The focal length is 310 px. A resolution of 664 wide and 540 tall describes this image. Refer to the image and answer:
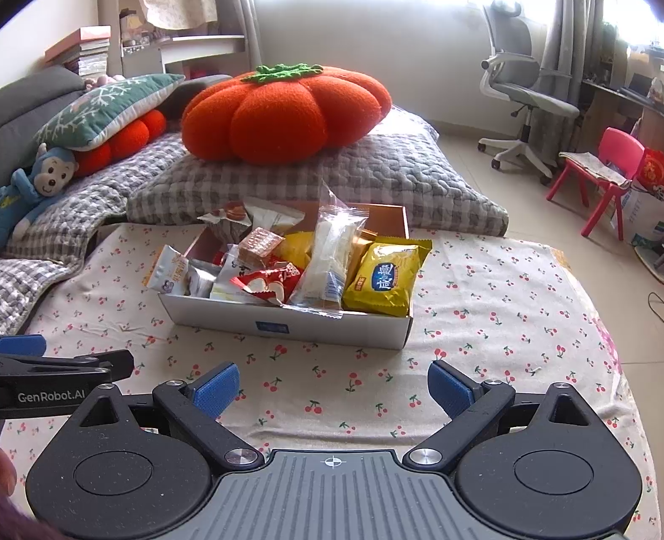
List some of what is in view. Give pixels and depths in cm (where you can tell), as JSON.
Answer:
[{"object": "clear long packet", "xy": [331, 257]}, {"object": "yellow packet", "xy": [386, 273], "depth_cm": 27.4}, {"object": "shallow white cardboard box", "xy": [292, 324], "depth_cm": 27.9}, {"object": "big orange pumpkin cushion", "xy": [283, 113], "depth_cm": 38.4}, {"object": "red-and-white packet", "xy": [268, 284], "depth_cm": 27.0}, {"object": "grey checked pillow", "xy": [376, 178], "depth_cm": 44.2}]

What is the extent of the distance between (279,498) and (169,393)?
2.03 inches

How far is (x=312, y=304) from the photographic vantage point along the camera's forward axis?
26.9 cm

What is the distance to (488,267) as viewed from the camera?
1.234 ft

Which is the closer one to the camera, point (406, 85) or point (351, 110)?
point (351, 110)

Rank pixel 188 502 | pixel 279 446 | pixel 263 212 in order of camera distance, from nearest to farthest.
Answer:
1. pixel 188 502
2. pixel 279 446
3. pixel 263 212

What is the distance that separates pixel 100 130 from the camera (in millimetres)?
479

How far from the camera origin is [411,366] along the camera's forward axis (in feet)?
0.887

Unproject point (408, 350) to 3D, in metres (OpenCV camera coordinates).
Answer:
(0.072, 0.075, 0.285)

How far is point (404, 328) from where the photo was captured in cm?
26.3

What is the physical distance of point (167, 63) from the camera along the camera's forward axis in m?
1.076

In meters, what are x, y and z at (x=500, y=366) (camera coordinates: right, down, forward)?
(0.163, 0.092, 0.263)

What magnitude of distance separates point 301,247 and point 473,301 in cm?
20.2

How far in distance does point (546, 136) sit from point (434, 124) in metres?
0.786

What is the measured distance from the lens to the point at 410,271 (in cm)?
27.2

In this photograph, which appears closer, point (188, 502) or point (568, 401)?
point (188, 502)

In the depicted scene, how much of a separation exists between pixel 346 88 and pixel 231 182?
0.741 feet

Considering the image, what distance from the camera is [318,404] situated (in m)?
0.243
